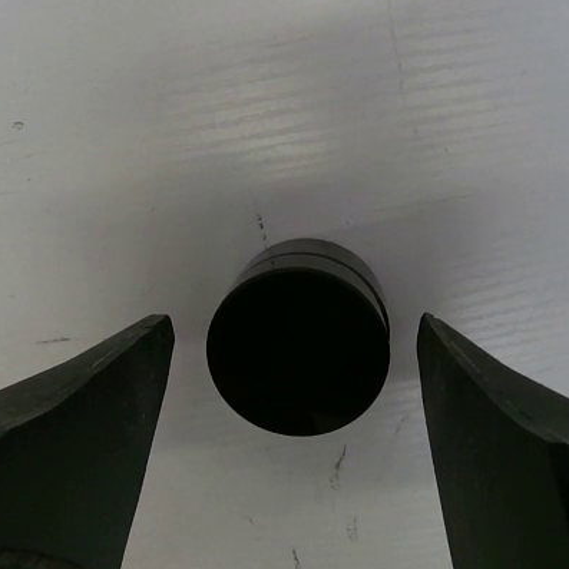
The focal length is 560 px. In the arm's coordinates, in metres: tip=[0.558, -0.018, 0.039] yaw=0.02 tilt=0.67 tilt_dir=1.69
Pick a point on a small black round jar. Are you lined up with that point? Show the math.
Small black round jar: pixel (297, 354)
Spot straight below the gripper: (293, 331)
Offset right in the image: about 0.002 m
Offset up in the image: about -0.003 m
Image right, in the arm's axes = (cos(yaw), sin(yaw)) = (cos(0.02), sin(0.02)) = (1.000, 0.020)
Image up, in the arm's axes = (-sin(yaw), cos(yaw)) = (-0.020, 1.000)
Move = offset right * image right + offset up * image up = 0.002 * (1.000, 0.020) + (-0.003) * (-0.020, 1.000) = (0.002, -0.003) m
New position = tip + move = (0.558, -0.018) + (0.002, -0.003) = (0.560, -0.021) m
Length of the move = sqrt(0.002^2 + (-0.003)^2) = 0.004 m
Lined up (within 0.02 m)? 0.004 < 0.02, so yes
